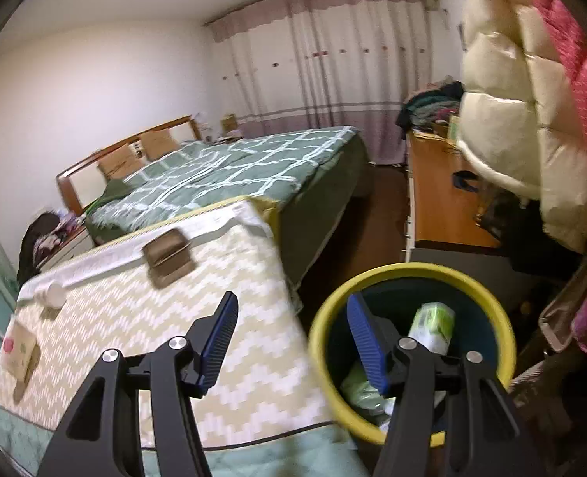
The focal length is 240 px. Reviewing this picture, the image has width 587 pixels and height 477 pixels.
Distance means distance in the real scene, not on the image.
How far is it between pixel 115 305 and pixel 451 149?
5.369 feet

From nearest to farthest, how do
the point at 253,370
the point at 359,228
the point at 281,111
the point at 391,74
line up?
the point at 253,370
the point at 359,228
the point at 391,74
the point at 281,111

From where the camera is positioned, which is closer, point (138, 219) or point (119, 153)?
point (138, 219)

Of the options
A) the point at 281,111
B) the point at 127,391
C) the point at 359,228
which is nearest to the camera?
the point at 127,391

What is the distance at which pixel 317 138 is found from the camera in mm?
1667

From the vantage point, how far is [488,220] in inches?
18.73

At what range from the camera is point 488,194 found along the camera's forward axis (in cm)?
46.5

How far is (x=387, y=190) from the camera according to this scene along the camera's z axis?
217.9 cm

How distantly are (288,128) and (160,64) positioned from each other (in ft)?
6.515

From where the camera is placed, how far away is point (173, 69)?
2.260m

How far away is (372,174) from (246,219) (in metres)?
2.441

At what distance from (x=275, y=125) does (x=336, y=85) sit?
39.30 inches

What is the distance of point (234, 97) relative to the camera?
2.976 metres

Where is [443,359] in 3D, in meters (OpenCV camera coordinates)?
(0.056, 0.045, 0.069)

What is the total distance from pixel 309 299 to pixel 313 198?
52.8 centimetres

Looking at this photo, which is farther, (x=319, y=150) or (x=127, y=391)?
(x=319, y=150)

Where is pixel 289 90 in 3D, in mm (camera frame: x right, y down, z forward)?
(-49, -1900, 2644)

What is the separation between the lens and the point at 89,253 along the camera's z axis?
348 mm

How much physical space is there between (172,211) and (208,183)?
12.87 inches

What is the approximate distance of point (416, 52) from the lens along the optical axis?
182.1 cm

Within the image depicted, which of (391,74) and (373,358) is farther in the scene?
(391,74)

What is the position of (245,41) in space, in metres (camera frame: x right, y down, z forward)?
(-0.659, -2.707, 2.398)

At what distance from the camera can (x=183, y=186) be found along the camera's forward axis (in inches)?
50.24
